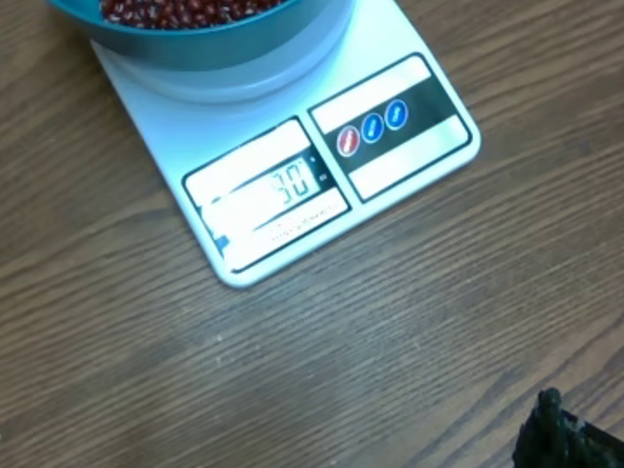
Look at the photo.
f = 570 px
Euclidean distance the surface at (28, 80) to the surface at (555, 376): 32.1 cm
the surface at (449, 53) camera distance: 32.4 cm
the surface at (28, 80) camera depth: 30.7 cm
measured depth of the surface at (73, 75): 30.9 cm
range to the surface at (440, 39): 32.6 cm
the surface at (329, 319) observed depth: 28.6 cm
